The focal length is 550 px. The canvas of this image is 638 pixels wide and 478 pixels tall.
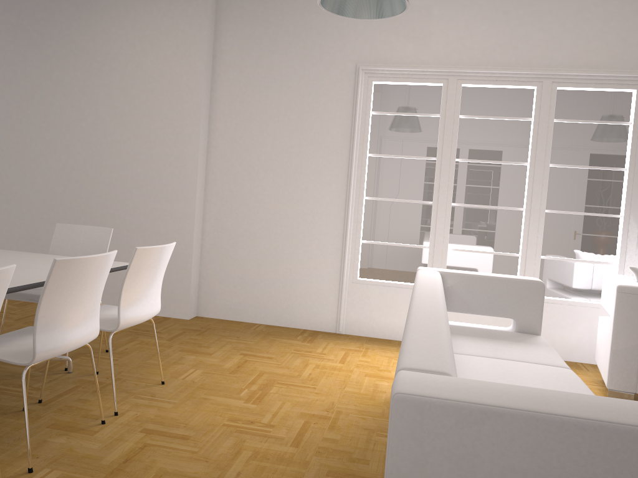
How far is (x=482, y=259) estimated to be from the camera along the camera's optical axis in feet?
16.4

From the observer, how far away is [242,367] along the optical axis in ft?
13.1

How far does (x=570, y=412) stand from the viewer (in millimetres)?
1169

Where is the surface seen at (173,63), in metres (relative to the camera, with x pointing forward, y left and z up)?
(5.27, 1.39, 1.57)

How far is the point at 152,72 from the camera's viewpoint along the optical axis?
209 inches

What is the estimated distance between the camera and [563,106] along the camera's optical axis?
4.81m

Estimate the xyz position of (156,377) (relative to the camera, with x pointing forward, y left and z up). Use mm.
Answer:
(3664, 1077, -996)

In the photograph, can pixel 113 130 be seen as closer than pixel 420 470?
No

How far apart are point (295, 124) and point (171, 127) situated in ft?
3.90

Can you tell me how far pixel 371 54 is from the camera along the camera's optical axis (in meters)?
5.08

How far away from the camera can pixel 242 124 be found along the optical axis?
211 inches

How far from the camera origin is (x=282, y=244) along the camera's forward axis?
531 centimetres

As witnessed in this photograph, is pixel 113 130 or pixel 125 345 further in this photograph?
pixel 113 130

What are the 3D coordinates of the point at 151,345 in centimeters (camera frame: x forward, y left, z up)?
(440, 133, -94)

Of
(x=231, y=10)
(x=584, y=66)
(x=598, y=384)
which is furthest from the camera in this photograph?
(x=231, y=10)

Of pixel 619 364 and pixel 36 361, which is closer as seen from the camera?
pixel 36 361

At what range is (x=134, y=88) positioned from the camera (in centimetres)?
536

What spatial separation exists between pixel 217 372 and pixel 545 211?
3113 mm

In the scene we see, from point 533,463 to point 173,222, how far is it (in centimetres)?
460

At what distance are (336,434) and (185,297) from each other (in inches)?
109

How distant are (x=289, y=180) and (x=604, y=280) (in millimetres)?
2822

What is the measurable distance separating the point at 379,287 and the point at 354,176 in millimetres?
1058

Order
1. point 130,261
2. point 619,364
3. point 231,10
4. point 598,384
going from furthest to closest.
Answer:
point 231,10
point 598,384
point 619,364
point 130,261
